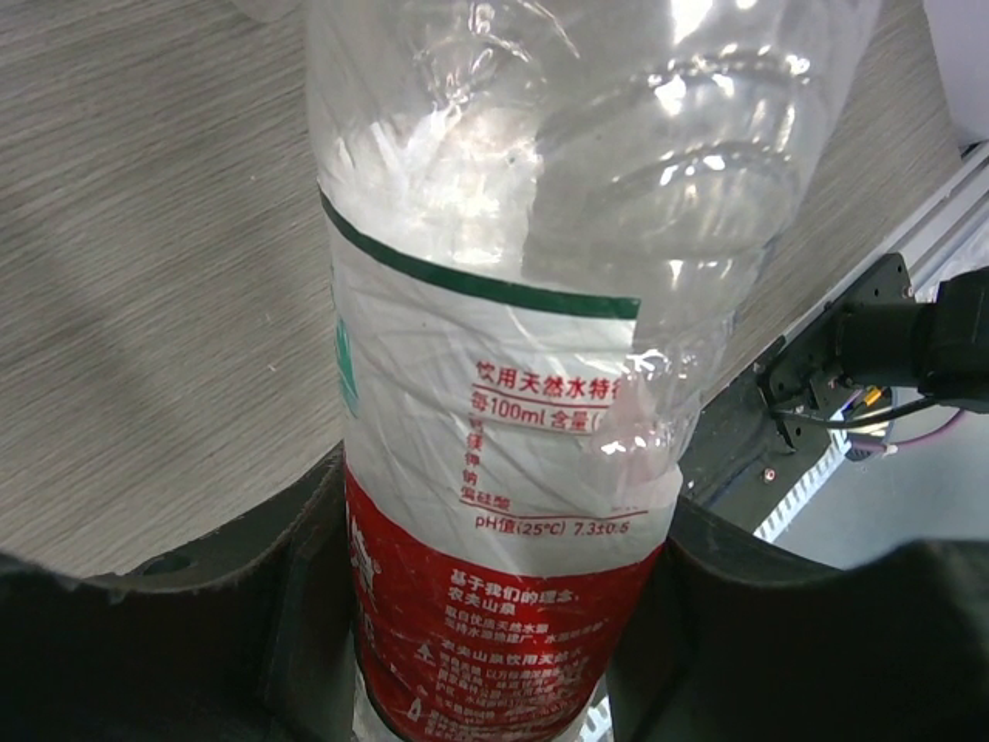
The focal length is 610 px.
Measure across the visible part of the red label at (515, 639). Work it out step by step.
True size ≈ 3.9 cm
Opposite edges: (359, 600), (606, 662)
Apparent size = sqrt((606 - 359)^2 + (662 - 600)^2) = 255 px
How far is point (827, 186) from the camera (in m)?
0.474
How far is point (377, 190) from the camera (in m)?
0.065
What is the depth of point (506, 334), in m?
0.059
